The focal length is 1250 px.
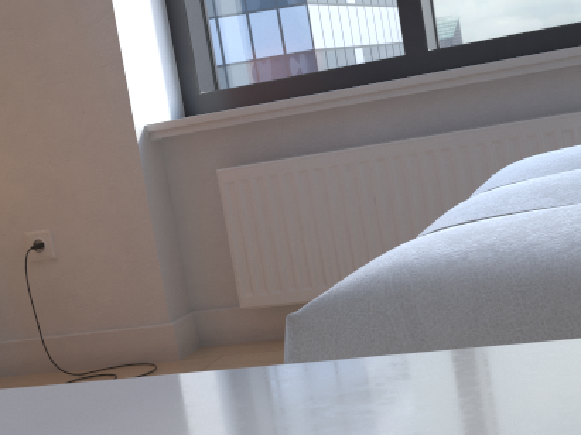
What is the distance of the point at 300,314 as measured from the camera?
112cm

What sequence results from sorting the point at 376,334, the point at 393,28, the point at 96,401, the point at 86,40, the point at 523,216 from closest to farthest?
the point at 96,401 < the point at 376,334 < the point at 523,216 < the point at 86,40 < the point at 393,28

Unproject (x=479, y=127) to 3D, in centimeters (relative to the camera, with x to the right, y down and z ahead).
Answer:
(42, -20, 291)

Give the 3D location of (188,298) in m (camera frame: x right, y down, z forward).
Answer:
(-0.27, 0.21, 3.30)

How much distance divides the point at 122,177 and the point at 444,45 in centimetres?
91

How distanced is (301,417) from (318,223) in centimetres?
248

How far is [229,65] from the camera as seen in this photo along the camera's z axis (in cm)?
351

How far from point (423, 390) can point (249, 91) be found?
282cm

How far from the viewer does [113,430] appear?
61 cm

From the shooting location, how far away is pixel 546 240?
1.14 meters

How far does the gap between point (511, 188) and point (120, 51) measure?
66.0 inches

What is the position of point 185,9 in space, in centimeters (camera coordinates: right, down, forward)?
(-28, -56, 340)

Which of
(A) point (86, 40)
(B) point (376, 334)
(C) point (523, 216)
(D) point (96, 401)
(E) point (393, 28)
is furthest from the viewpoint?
(E) point (393, 28)

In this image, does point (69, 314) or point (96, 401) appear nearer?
point (96, 401)

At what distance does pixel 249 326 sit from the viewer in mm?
3246

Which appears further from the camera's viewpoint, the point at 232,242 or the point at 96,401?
the point at 232,242

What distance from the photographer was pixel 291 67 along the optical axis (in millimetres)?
3462

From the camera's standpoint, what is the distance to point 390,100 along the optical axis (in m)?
3.07

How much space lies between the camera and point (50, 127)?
3.19m

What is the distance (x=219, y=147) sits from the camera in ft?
10.6

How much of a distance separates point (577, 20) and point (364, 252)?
81 cm

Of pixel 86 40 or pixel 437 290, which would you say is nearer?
pixel 437 290

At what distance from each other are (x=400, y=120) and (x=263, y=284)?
20.4 inches
